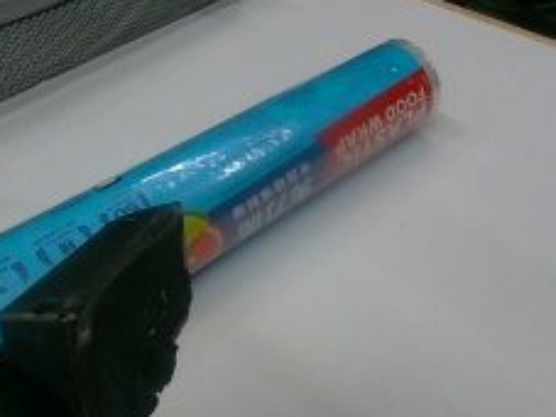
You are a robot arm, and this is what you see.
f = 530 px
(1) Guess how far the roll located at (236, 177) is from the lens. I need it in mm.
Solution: Depth: 263 millimeters.
